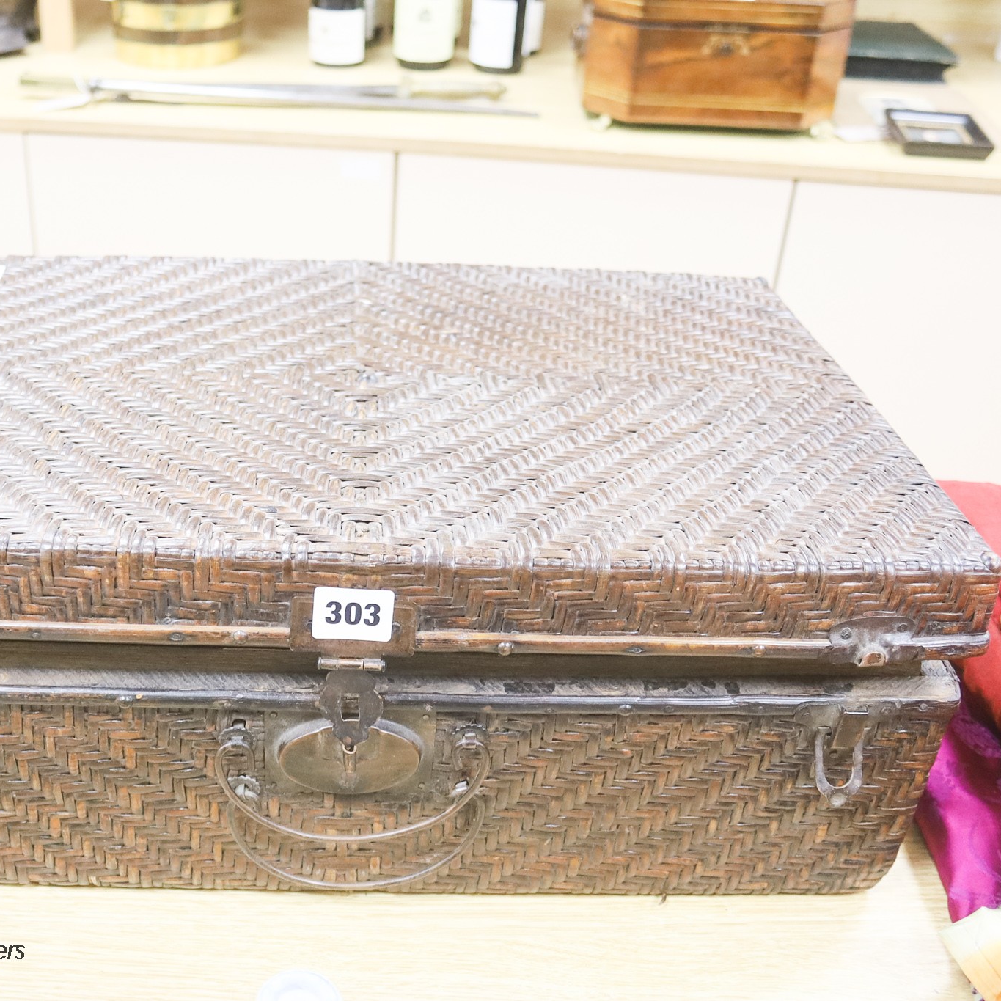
What distance is there between the woven wicker lid seen at (354, 466) and the metal strap fitting seen at (875, 639)?
26.0 cm.
In three-dimensional space, how far apart are the metal clasp seen at (350, 698) and the metal hasp lock seen at (350, 735)?
1.8 cm.
What's the camera's distance to the metal hasp lock seen at (350, 735)?
81.5 cm.
For real, which is bigger: the metal clasp seen at (350, 698) or the metal lock plate seen at (364, 767)?
The metal lock plate.
Looking at the picture, what's the actual width of the metal clasp seen at (350, 698)?
3.0 cm.
